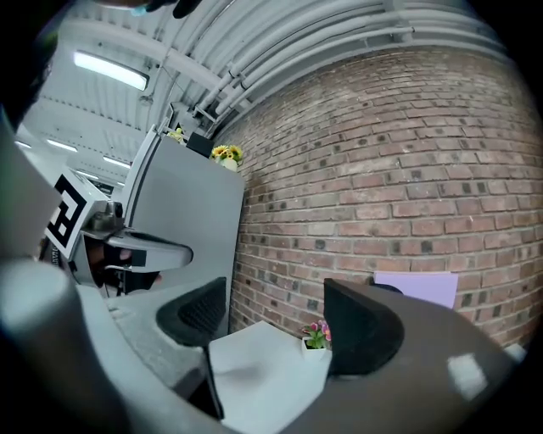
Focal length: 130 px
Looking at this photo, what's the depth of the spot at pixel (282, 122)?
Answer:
31.1 inches
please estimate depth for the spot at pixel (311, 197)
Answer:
21.0 inches
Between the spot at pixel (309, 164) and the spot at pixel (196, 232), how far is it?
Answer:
23.8 inches
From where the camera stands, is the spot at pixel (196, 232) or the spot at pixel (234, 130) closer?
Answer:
the spot at pixel (196, 232)
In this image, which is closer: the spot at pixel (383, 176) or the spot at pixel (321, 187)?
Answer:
the spot at pixel (383, 176)
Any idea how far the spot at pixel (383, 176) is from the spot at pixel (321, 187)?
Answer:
9.6 inches
